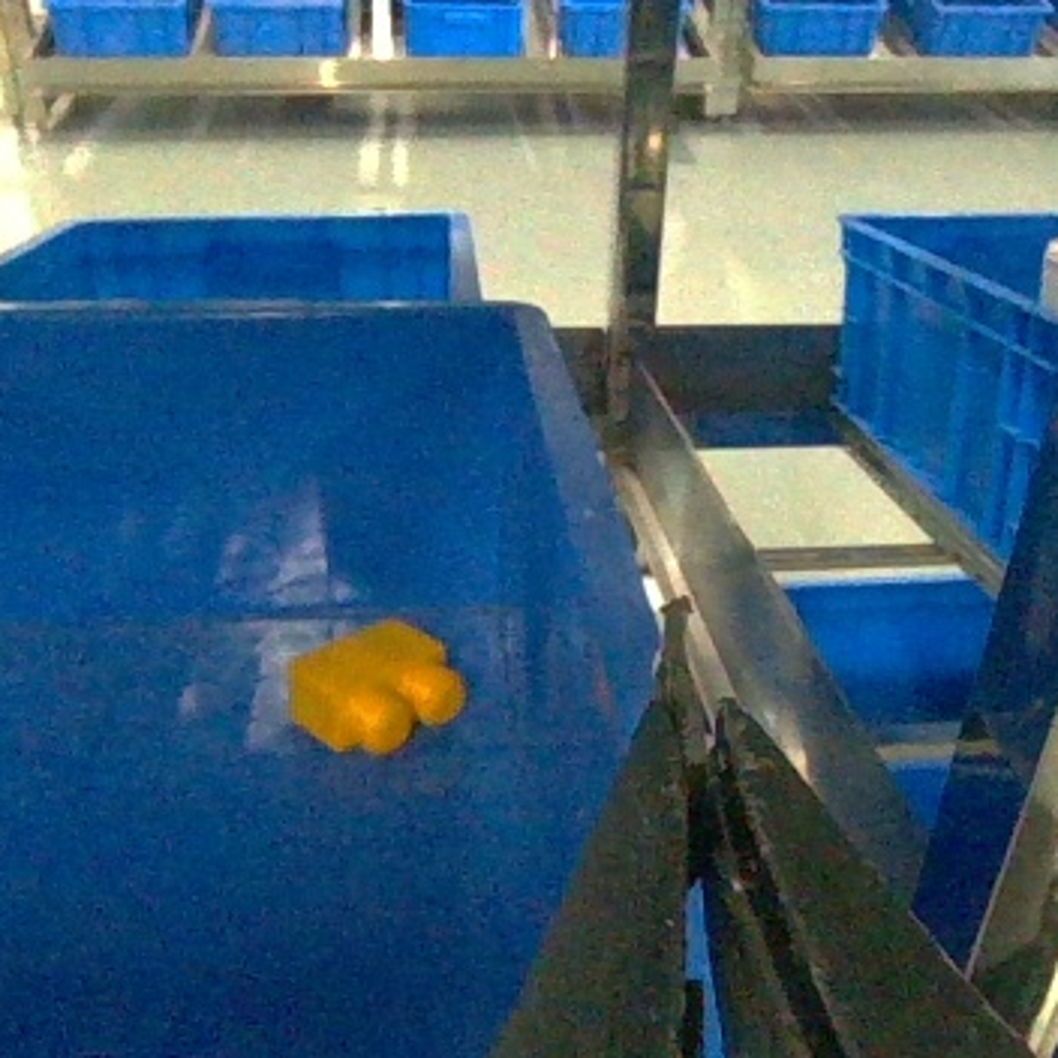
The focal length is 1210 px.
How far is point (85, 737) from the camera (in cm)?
54.7
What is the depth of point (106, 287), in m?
1.000
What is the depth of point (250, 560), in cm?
63.0
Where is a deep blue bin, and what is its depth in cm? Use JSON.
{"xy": [187, 256], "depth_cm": 100.7}
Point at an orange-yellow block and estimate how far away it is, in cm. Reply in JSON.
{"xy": [383, 677], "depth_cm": 54.6}
